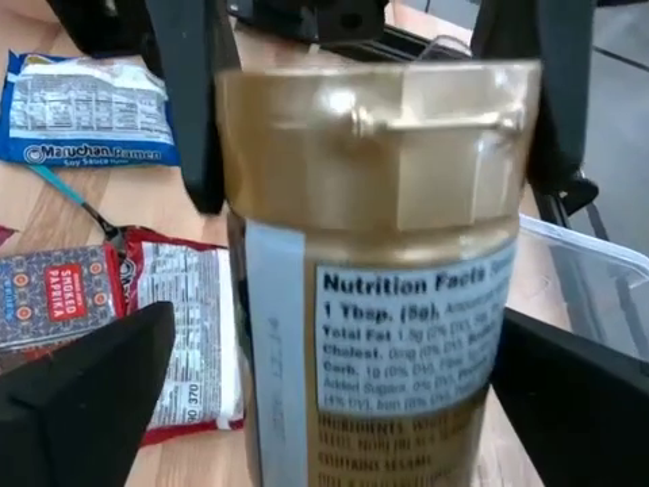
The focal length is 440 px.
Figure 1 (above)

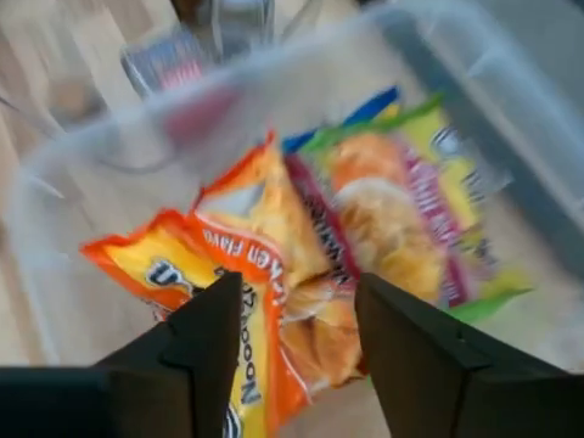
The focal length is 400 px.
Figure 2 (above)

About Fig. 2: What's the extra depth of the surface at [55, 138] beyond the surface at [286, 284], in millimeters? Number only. 181
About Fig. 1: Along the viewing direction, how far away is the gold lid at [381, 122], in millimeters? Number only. 61
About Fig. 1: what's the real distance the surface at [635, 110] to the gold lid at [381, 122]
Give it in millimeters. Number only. 3583
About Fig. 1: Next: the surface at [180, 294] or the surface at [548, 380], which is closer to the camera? surface at [548, 380]
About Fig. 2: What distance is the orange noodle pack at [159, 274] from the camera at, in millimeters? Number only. 160
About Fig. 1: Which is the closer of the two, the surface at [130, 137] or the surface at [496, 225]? surface at [496, 225]
